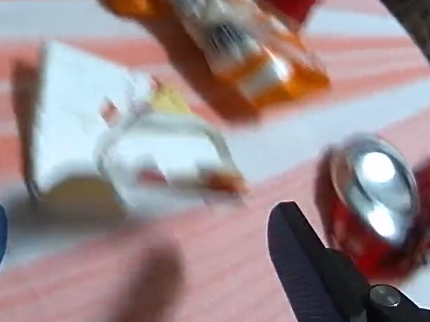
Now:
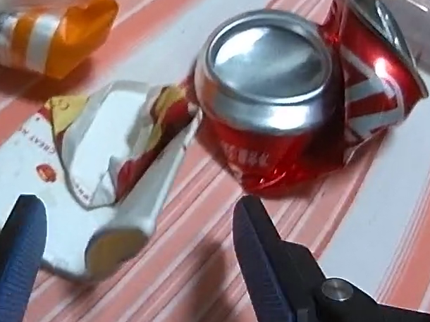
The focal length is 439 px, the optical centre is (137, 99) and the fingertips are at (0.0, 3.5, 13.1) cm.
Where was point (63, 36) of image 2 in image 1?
[286, 83]
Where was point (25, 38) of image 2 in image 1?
[255, 65]
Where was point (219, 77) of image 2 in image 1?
[356, 171]
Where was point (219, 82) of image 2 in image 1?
[354, 174]
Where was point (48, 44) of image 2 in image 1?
[274, 82]
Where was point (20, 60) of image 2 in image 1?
[233, 76]
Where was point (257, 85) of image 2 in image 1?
[376, 191]
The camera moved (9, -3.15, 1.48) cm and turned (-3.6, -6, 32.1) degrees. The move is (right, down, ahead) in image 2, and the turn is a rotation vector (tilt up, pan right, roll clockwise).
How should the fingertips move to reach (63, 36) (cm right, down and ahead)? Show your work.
Match in image 1: (286, 83)
Lens distortion: small
Without the rotation = (286, 83) rotated by (3.6, 6, -32.1) degrees = (298, -38)
Shift in x = 298 - 63 = 235 px
Pixels from centre = 298 - 137 = 161 px
Depth = (focal length · move right - pixels from centre · move ahead) / shift = (439 · 9 - 161 · 1.48) / 235 = (3951 - 238.28) / 235 = 3712.72 / 235 = 15.8 cm
Right of the camera = (x - centre x) · depth / focal length = (63 - 137) · 15.8 / 439 = -2.7 cm
Down from the camera = (y - centre y) · depth / focal length = (36 - 99) · 15.8 / 439 = -2.3 cm
From the fingertips = (right, down, depth) - fingertips = (-2.7, -2.3, 15.8) - (0.0, 3.5, 13.1) = (-2.7, -5.8, 2.7) cm
Between the fingers? no
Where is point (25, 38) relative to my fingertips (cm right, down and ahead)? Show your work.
Match in image 1: (255, 65)
Lens distortion: small
Without the rotation = (255, 65) rotated by (3.6, 6, -32.1) degrees = (259, -36)
Shift in x = 259 - 25 = 234 px
Pixels from centre = 259 - 137 = 122 px
Depth = (focal length · move right - pixels from centre · move ahead) / shift = (439 · 9 - 122 · 1.48) / 234 = (3951 - 180.56) / 234 = 3770.44 / 234 = 16.1 cm
Right of the camera ≈ -4.3 cm
Down from the camera ≈ -2.3 cm
From the fingertips = (right, down, depth) - fingertips = (-4.3, -2.3, 16.1) - (0.0, 3.5, 13.1) = (-4.3, -5.8, 3.0) cm
Between the fingers? no
